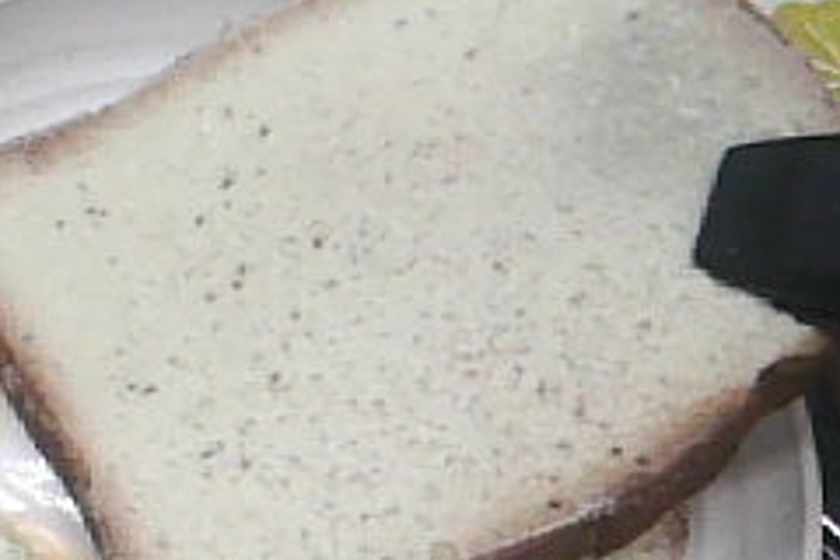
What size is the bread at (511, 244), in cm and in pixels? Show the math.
Real size ≈ 14.3 cm
Edge pixels: (73, 493), (810, 75)
Apparent size = √((810 − 73)² + (493 − 75)²) = 847 px
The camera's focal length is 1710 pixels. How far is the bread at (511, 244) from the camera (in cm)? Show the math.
Depth = focal length × real size / apparent size = 1710 × 14.3 / 847 = 28.9 cm
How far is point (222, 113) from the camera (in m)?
0.294
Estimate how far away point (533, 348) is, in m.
0.275
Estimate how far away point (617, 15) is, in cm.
29.5
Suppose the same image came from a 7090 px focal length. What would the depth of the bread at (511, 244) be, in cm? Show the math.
Depth = focal length × real size / apparent size = 7090 × 14.3 / 847 = 119.7 cm
